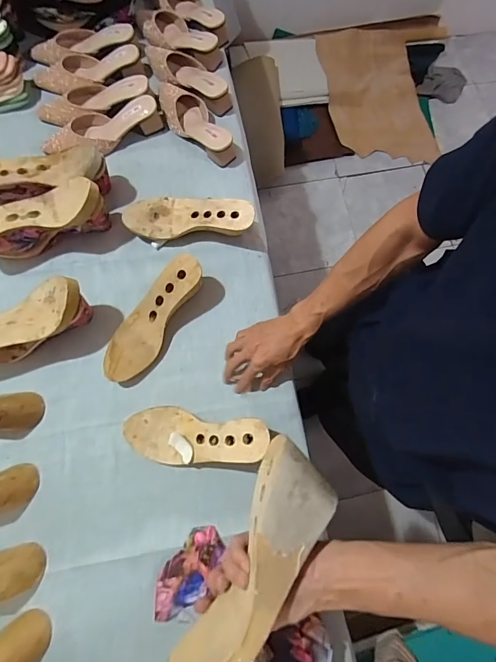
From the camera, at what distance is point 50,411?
711 millimetres

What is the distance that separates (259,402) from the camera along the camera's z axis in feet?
2.280

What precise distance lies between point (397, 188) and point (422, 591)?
161.8 centimetres

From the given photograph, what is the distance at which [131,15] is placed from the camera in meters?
0.820

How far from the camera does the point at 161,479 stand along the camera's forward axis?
69.3cm

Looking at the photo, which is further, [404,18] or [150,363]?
[404,18]

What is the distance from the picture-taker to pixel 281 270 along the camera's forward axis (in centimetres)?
153.2

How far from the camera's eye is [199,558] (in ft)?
2.165

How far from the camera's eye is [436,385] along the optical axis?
1.201 ft

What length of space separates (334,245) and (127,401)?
1.197 m

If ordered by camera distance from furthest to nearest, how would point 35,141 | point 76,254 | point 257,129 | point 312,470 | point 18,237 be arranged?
1. point 257,129
2. point 35,141
3. point 76,254
4. point 18,237
5. point 312,470

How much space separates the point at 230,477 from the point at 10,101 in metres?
0.913

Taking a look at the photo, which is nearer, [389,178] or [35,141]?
[35,141]

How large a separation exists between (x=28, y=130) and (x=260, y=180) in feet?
3.131

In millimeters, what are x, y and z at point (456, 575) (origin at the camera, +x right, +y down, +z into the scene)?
(204, 227, 395)

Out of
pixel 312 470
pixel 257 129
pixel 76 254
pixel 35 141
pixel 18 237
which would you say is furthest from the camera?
pixel 257 129

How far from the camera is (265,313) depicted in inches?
28.40

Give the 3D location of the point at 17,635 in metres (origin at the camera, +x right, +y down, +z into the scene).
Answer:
(-0.312, 0.406, 0.650)

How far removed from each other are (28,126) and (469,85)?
2.000 metres

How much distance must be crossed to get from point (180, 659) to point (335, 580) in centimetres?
17.5

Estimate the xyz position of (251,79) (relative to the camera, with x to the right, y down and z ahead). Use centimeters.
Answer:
(1.7, -111.1, 148.6)

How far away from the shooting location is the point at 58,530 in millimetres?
693

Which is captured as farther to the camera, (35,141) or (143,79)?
(35,141)
